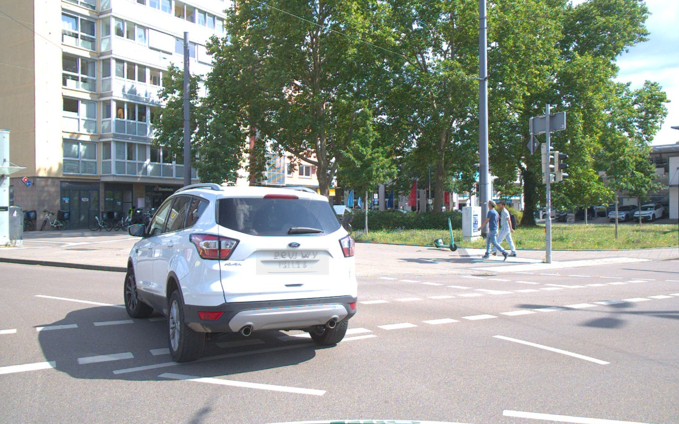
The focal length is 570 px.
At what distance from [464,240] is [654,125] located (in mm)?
25867

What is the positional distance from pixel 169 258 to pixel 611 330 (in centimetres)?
521

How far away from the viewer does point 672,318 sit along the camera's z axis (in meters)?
7.69

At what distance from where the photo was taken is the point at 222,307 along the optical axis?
15.7 ft

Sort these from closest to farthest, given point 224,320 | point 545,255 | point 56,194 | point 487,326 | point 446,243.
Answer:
point 224,320 → point 487,326 → point 545,255 → point 446,243 → point 56,194

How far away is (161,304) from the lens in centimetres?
632

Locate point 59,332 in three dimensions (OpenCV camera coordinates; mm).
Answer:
(-3448, 1425, 6885)

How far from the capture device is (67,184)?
37.2 m

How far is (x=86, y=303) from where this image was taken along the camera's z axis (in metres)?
8.91

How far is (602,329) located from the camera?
22.7 ft

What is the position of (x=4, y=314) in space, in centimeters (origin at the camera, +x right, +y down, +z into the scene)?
(-486, 145, 815)

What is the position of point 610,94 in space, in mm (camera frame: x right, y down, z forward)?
(17829, -7271, 38270)

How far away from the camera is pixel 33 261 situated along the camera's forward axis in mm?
15913

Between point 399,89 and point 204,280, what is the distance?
3233 cm

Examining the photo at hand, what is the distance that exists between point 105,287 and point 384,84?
2501 cm

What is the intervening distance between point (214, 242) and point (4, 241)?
20.5 meters

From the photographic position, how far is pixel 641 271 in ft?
46.3

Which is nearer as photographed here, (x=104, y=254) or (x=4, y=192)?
(x=104, y=254)

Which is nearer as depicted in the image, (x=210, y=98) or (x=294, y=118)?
(x=294, y=118)

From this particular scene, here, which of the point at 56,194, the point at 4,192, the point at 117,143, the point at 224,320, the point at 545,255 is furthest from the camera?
the point at 117,143

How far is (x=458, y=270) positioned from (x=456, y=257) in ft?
9.85

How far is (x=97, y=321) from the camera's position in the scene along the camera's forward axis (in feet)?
24.9

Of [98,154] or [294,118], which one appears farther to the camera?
[98,154]
